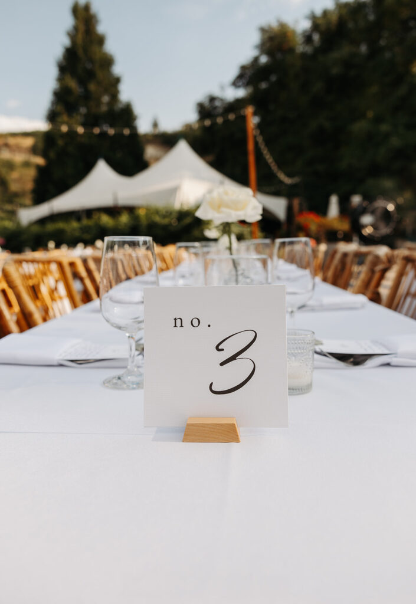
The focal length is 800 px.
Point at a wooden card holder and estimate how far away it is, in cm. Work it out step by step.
Location: (212, 430)
Endpoints: (185, 430), (238, 430)
Span in pixels = 238 - 185 = 53 px
Real span ≈ 5.1 cm
Distance = focal length * real span / span in pixels = 800 * 5.1 / 53 = 77.0 cm
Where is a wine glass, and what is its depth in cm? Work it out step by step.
Location: (126, 295)
Endpoints: (125, 389), (127, 236)
Span in pixels = sqrt((127 - 125)^2 + (389 - 236)^2) = 153 px
Real span ≈ 18.2 cm
Distance = focal length * real span / span in pixels = 800 * 18.2 / 153 = 95.2 cm
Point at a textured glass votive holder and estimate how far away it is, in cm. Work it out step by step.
Location: (300, 360)
Endpoints: (299, 394), (300, 329)
Span in pixels = sqrt((300 - 299)^2 + (394 - 329)^2) = 65 px
Real span ≈ 7.3 cm
Distance = focal length * real span / span in pixels = 800 * 7.3 / 65 = 89.8 cm
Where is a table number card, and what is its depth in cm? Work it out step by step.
Location: (216, 355)
Endpoints: (146, 345), (286, 365)
Span in pixels = sqrt((286 - 146)^2 + (365 - 345)^2) = 141 px
Real span ≈ 14.0 cm
Distance = focal length * real span / span in pixels = 800 * 14.0 / 141 = 79.4 cm
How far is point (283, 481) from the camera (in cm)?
69.5
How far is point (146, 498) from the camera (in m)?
0.674
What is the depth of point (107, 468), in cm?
72.1
